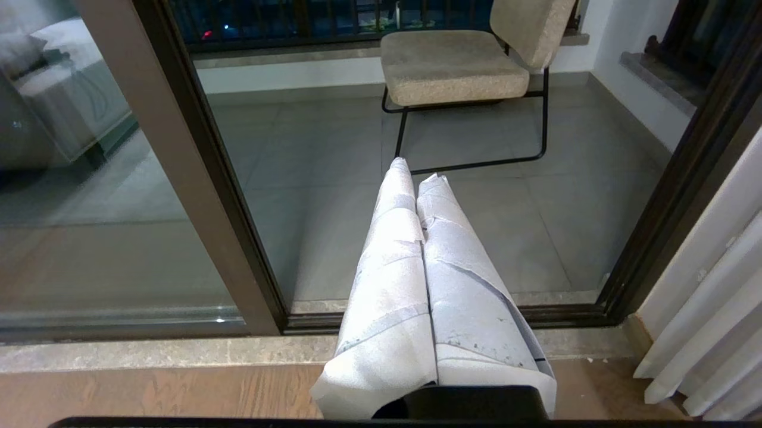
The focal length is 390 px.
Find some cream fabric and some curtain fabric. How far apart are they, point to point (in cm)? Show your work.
Cream fabric: pixel (448, 66), depth ≈ 152.4 cm
Curtain fabric: pixel (702, 361), depth ≈ 79.9 cm
Difference in the image plane ≈ 98.8 cm
Depth difference = 152.4 − 79.9 = 72.5 cm
Straight-line distance = √(difference in the image plane² + depth difference²) = √(98.8² + 72.5²) = 122.5 cm
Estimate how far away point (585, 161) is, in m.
1.68
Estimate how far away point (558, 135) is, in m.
1.82
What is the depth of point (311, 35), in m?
2.17
